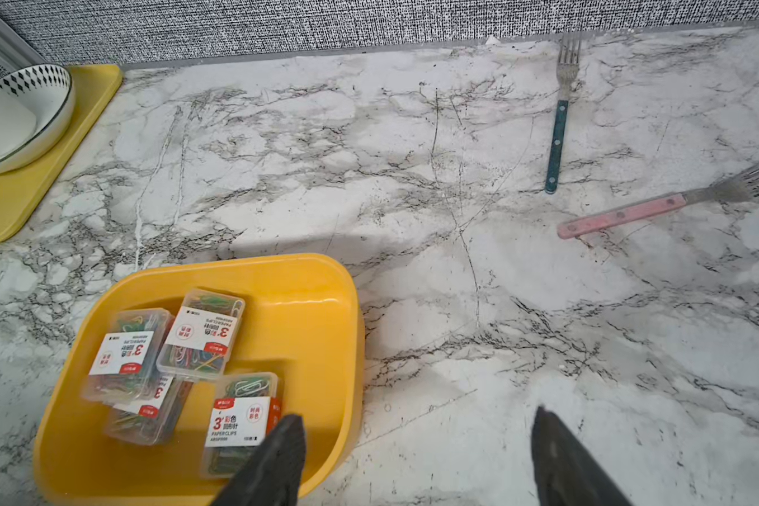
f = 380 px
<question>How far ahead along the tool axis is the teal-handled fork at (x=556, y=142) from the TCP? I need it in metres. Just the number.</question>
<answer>0.342</answer>
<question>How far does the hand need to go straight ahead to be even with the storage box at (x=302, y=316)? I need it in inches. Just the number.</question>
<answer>8.8</answer>
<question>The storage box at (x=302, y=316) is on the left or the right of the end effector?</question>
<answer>left</answer>
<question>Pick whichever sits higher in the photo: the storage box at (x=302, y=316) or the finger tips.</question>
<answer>the storage box at (x=302, y=316)</answer>
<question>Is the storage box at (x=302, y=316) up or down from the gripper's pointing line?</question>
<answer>down</answer>
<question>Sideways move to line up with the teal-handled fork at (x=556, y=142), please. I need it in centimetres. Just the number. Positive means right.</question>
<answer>14.8</answer>
